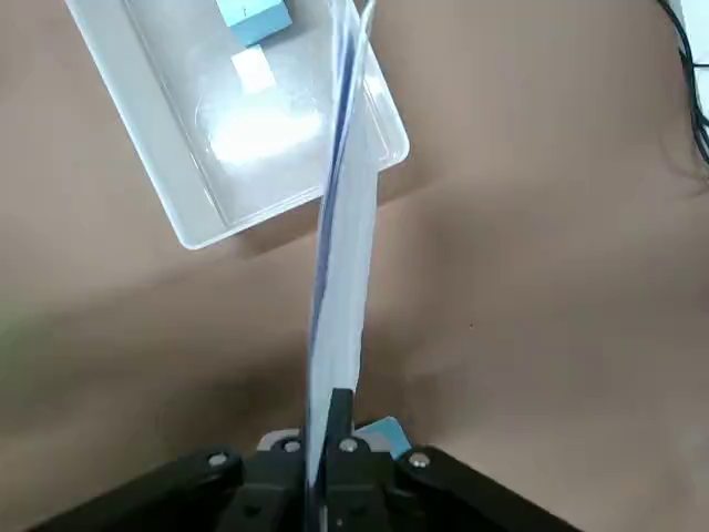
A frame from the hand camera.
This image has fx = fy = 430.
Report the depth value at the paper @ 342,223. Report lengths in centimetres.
about 15 centimetres
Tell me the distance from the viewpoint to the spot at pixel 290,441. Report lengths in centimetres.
about 11 centimetres
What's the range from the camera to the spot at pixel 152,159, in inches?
about 17 inches
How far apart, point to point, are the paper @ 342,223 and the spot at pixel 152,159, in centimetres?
about 35 centimetres
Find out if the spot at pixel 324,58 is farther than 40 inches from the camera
no
